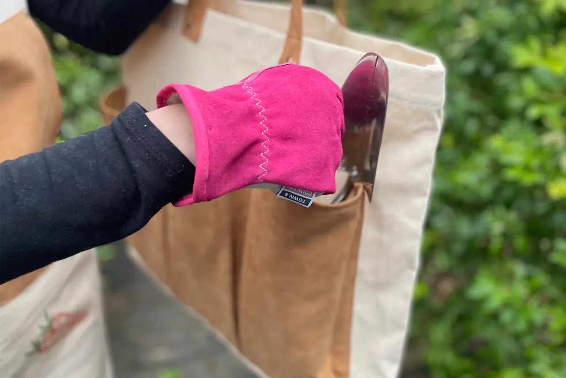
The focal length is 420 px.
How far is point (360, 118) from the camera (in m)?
0.47
